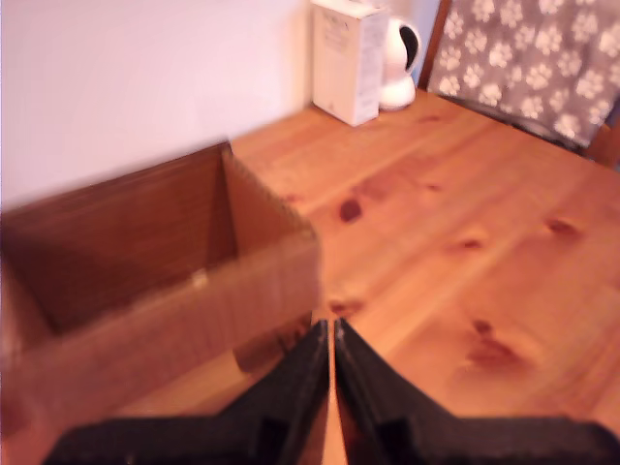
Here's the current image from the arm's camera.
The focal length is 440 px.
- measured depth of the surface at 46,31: 39.6 cm
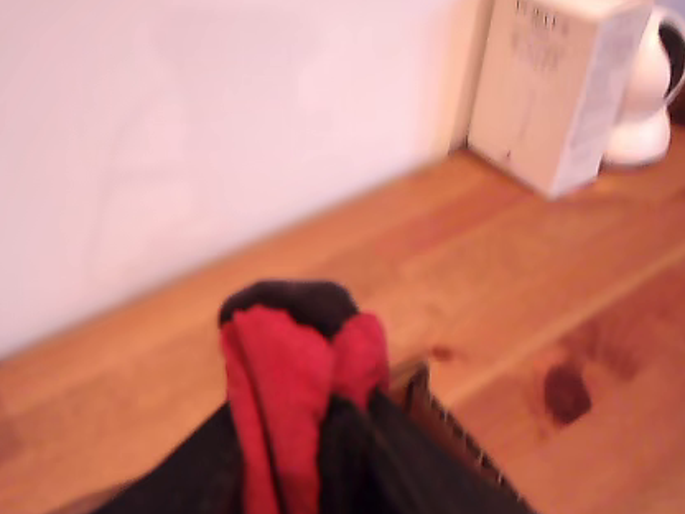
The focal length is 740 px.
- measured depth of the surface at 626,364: 45.9 cm
